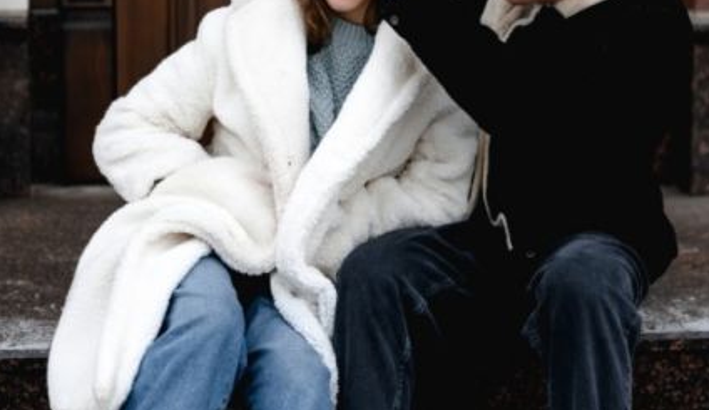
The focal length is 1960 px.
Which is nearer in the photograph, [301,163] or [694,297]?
[301,163]

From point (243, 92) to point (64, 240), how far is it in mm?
1365

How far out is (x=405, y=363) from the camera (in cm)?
333

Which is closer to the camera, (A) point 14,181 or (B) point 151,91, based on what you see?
(B) point 151,91

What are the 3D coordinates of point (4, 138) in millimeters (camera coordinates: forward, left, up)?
(5276, 940, 180)

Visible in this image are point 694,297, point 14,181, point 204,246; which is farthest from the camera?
point 14,181

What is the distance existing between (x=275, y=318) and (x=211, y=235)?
0.60 feet

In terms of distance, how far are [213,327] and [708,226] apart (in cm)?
207

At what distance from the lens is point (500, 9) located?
11.7 ft

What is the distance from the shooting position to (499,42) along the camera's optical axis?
11.0ft

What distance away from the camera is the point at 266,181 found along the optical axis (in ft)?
11.6

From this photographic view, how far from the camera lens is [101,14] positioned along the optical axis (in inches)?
214

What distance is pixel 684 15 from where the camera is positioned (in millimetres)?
3502

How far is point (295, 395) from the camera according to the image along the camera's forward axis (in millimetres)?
3189

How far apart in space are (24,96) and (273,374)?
2236 mm

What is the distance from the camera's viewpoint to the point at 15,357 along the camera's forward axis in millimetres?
3676

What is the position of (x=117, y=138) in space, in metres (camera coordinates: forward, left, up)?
(3.57, 0.43, 0.12)

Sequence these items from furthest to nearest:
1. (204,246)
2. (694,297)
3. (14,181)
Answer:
(14,181), (694,297), (204,246)

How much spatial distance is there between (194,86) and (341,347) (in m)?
0.61

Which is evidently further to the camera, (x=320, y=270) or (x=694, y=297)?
(x=694, y=297)

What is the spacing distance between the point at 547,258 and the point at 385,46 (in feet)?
1.56

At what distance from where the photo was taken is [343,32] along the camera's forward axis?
3.61m

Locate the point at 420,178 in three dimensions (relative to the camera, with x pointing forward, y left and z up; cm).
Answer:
(361, -12, 5)
